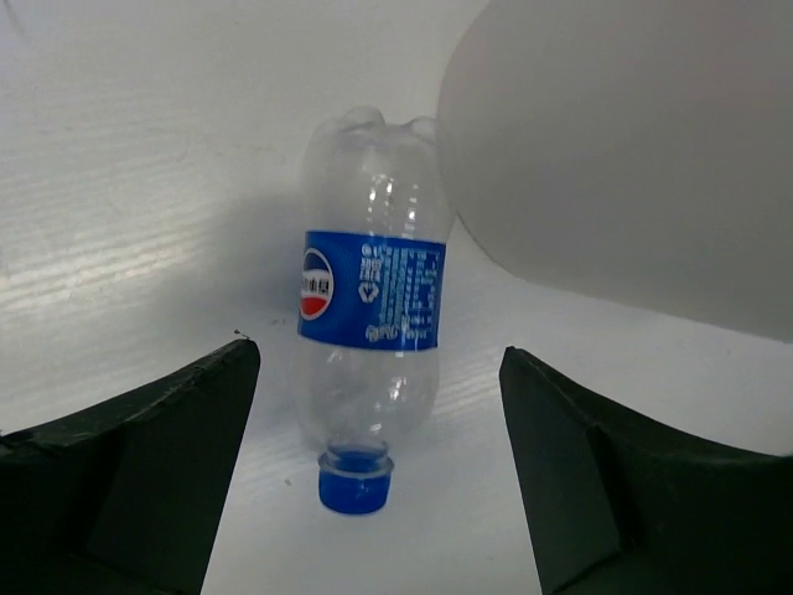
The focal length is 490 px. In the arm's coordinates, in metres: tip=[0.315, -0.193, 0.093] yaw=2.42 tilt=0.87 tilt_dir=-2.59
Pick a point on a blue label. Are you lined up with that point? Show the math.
Blue label: at (369, 291)
Going straight down, the gripper lands at: (356, 345)
Gap right in the picture ~ 0.003 m
Gap up in the picture ~ 0.019 m
Picture right, in the arm's axes = (cos(yaw), sin(yaw)) = (cos(2.42), sin(2.42)) = (-0.751, 0.661)
Picture up, in the arm's axes = (-sin(yaw), cos(yaw)) = (-0.661, -0.751)
Move = gap right * picture right + gap up * picture up = 0.003 * (-0.751, 0.661) + 0.019 * (-0.661, -0.751) = (-0.015, -0.012) m
Goal = tip + move = (0.315, -0.193) + (-0.015, -0.012) = (0.300, -0.205) m
Length of the move = sqrt((-0.015)**2 + (-0.012)**2) = 0.019 m
Lined up (within 0.02 m)? 0.019 < 0.02, so yes
